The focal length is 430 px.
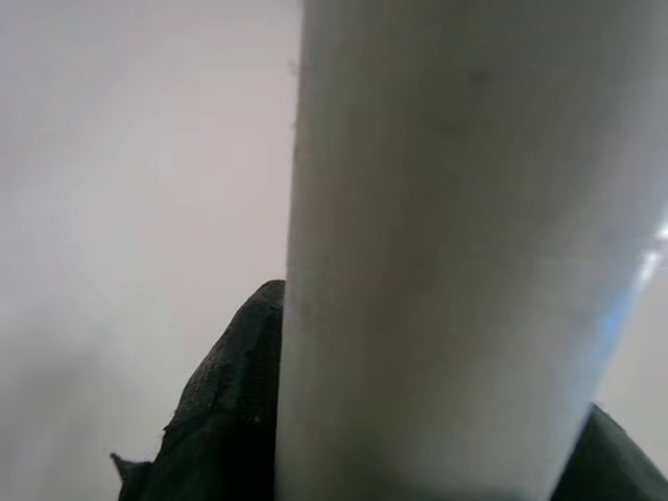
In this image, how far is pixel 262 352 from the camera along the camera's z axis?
63 millimetres

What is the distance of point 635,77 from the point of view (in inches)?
1.93

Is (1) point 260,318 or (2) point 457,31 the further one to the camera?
(1) point 260,318

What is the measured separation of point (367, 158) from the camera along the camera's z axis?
68mm

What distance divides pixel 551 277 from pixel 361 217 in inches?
0.94

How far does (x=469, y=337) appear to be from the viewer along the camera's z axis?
0.05 meters

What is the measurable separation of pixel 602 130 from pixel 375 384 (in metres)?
0.04

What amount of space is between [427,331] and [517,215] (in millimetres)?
17

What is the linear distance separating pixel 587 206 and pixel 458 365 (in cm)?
2.4

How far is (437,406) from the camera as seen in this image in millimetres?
49

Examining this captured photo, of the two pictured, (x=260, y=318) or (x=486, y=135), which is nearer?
(x=486, y=135)

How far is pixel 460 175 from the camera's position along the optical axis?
1.85 inches

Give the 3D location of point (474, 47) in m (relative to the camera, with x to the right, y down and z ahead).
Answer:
(0.015, -0.022, 0.046)

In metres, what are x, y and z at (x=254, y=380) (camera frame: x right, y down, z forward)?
(-0.012, 0.018, 0.060)

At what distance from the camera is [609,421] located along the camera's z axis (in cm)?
6.4

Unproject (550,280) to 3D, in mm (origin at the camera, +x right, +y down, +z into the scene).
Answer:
(25, 3, 50)

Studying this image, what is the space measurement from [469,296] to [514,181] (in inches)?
0.55

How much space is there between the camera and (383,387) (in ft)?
0.16

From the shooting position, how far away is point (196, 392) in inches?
2.38
